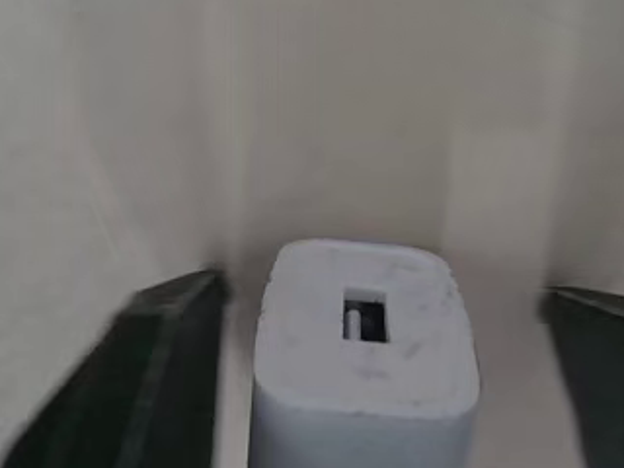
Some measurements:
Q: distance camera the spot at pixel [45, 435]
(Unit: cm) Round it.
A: 7
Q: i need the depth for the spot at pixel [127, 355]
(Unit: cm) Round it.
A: 8
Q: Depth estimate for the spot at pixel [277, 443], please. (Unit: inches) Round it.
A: 3
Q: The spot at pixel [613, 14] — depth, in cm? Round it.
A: 9
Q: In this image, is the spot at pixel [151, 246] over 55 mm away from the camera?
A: yes
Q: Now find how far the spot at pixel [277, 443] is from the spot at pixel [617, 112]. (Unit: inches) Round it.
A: 2
